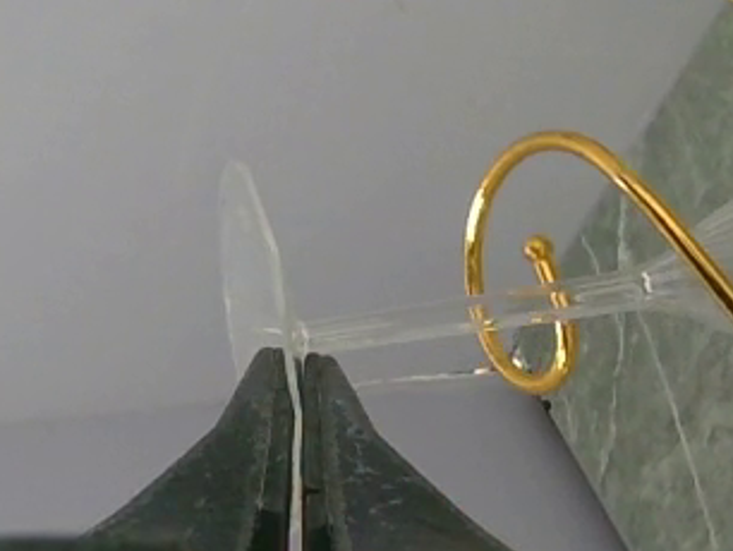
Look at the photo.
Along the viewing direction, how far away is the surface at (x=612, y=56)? 0.565 meters.
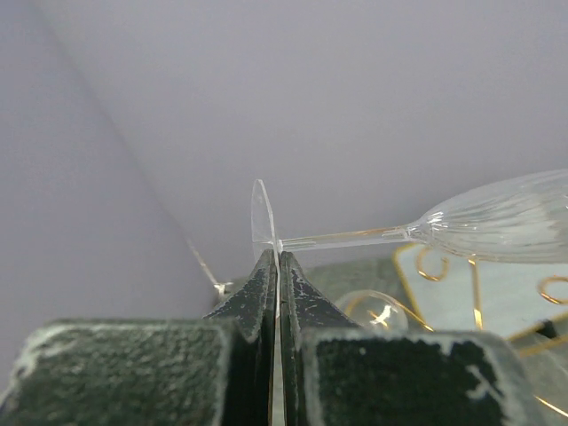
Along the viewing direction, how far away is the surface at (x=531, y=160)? 0.622 meters.
